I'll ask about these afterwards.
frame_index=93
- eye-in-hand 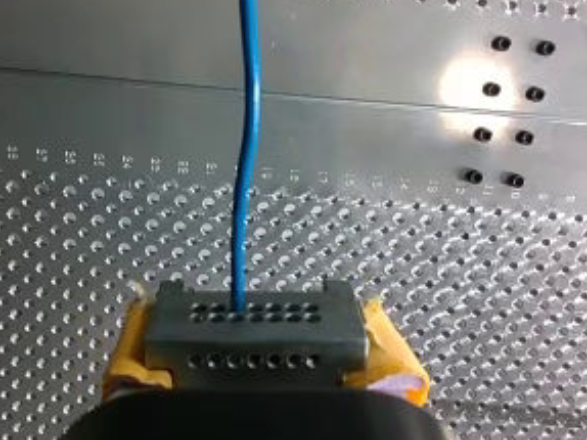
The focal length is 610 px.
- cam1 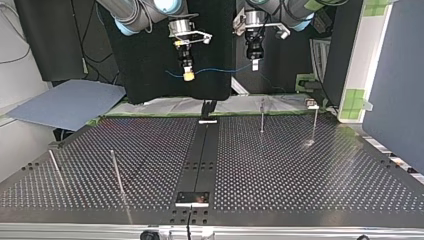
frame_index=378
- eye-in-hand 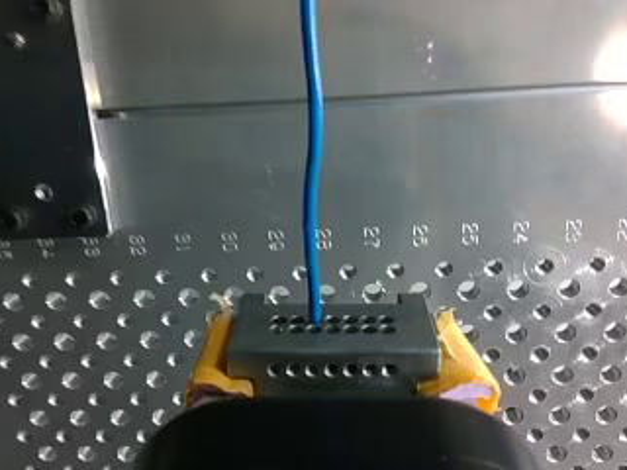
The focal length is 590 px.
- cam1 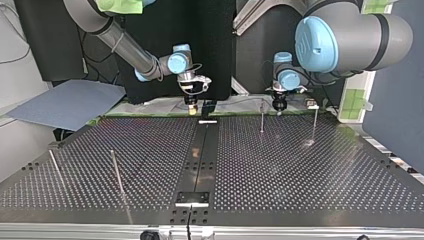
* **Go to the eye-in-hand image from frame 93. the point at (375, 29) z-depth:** 42.0 centimetres
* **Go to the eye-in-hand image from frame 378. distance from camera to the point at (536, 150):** 22.8 centimetres
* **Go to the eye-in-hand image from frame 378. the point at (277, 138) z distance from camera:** 23.5 centimetres
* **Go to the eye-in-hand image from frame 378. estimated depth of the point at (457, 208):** 23.7 centimetres
